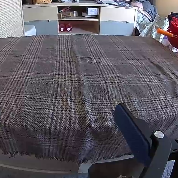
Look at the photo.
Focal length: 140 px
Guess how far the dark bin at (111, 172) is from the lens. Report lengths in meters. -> 0.329
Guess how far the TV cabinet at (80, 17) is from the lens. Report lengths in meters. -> 1.576
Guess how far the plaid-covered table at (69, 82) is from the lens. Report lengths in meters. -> 0.353
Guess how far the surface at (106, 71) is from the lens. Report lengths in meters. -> 0.407
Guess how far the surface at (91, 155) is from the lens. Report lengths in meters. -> 0.321
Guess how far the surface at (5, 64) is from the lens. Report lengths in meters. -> 0.399
